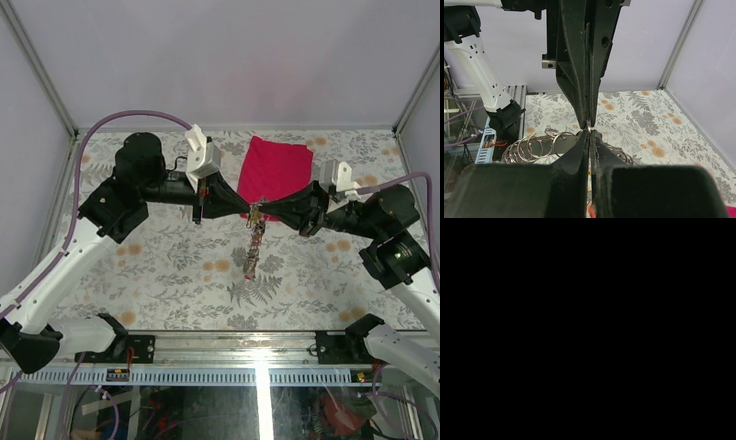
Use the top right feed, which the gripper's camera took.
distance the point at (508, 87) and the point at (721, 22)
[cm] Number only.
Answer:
91
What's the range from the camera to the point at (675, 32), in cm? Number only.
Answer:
81
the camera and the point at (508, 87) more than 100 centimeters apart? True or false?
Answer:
false
